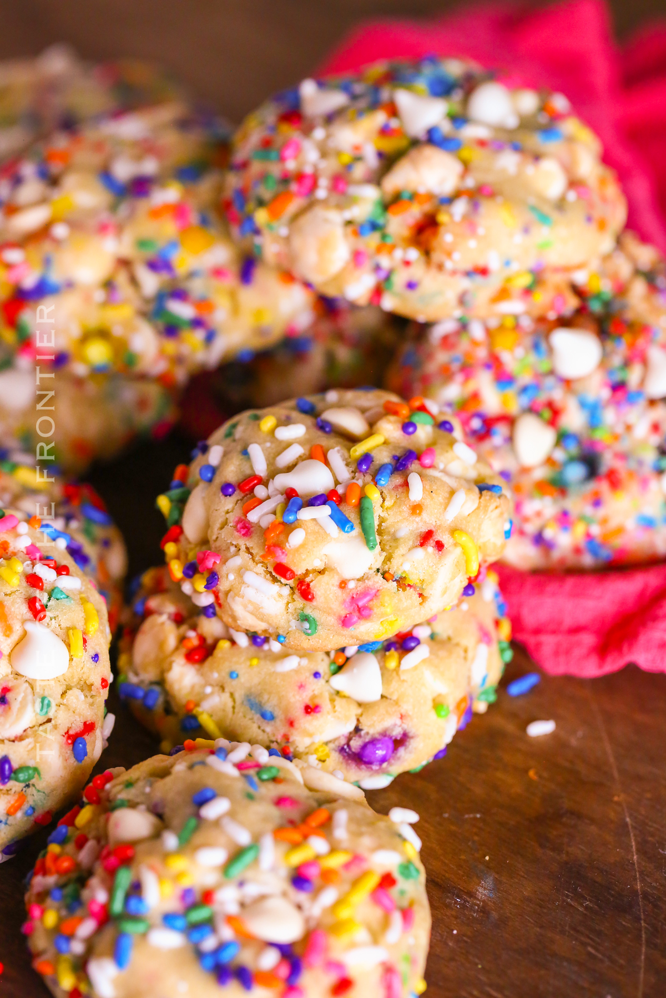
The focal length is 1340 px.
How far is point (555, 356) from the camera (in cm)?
26.0
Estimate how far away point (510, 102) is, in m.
0.255
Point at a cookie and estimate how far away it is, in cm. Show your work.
Position in the image: (420, 186)
Edges: (228, 177), (624, 200)
Size in pixels = sqrt((624 - 228)^2 + (200 - 177)^2) = 397 px
Real size ≈ 7.3 cm
Depth = focal length * real size / size in pixels = 1340 * 7.3 / 397 = 24.6 cm
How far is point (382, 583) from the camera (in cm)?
21.5
